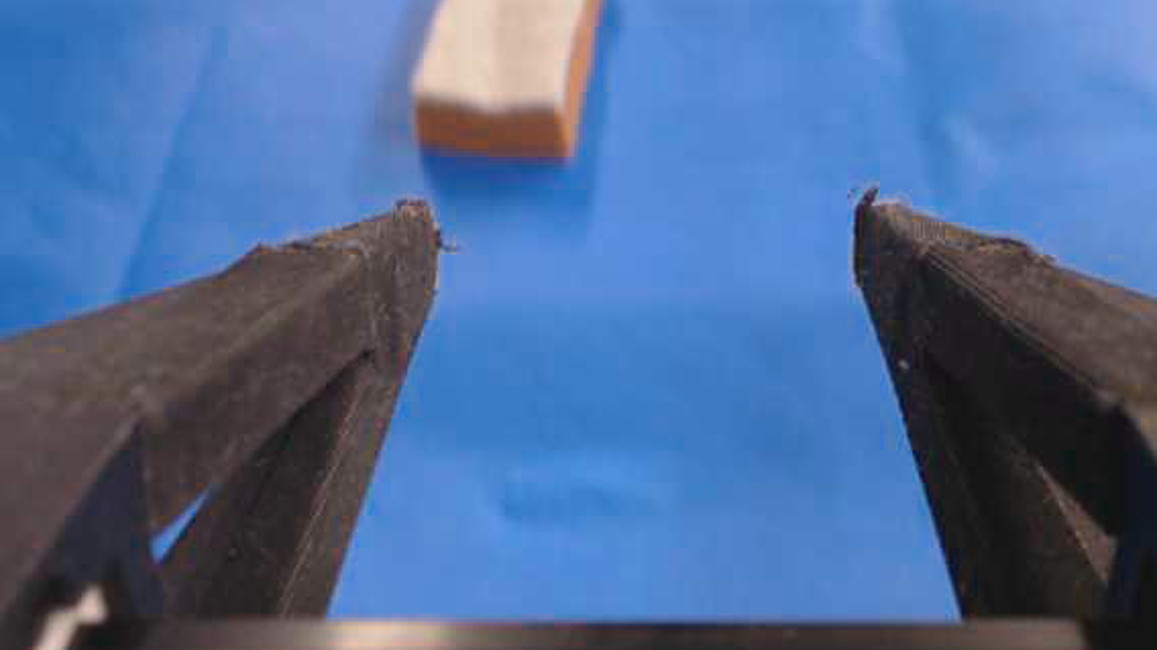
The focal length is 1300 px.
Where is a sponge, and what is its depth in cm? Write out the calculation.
Location: (500, 82)
Edge pixels: (434, 18), (592, 47)
Size in pixels = √((592 − 434)² + (47 − 18)²) = 161 px
Actual size ≈ 6.0 cm
Distance = focal length × actual size / size in pixels = 1300 × 6.0 / 161 = 48.4 cm
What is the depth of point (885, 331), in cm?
15.5
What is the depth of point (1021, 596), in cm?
12.1
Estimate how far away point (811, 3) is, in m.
0.524
